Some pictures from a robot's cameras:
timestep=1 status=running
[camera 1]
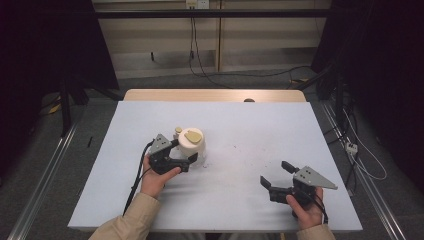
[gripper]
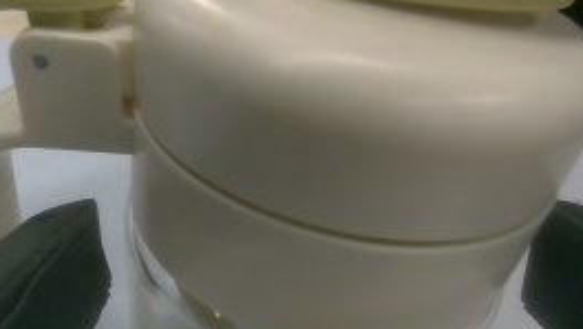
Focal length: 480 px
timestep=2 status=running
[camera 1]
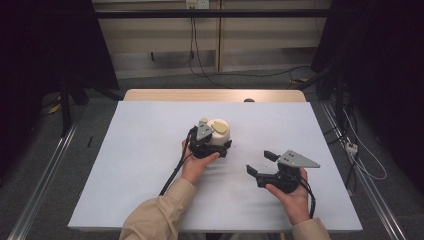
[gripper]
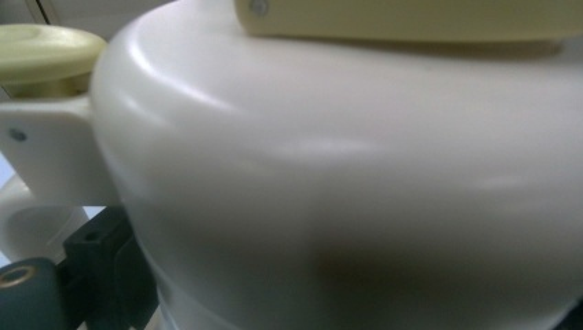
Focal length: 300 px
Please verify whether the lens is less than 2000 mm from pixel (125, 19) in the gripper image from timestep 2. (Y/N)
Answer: Y.
